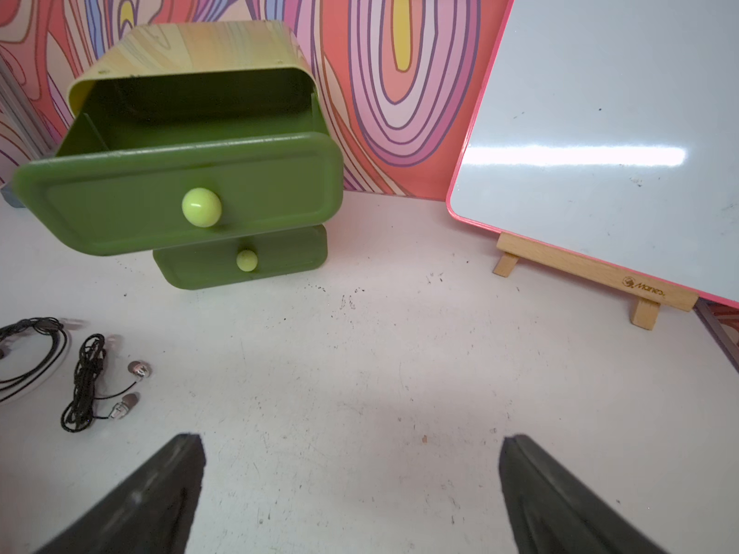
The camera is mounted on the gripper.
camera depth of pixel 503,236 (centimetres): 39
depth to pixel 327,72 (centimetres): 49
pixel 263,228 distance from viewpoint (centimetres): 25
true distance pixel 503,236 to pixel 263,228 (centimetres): 29
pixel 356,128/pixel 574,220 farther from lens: pixel 356,128
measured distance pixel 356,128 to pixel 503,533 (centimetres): 52
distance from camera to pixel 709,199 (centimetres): 33
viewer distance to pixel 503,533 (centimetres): 24
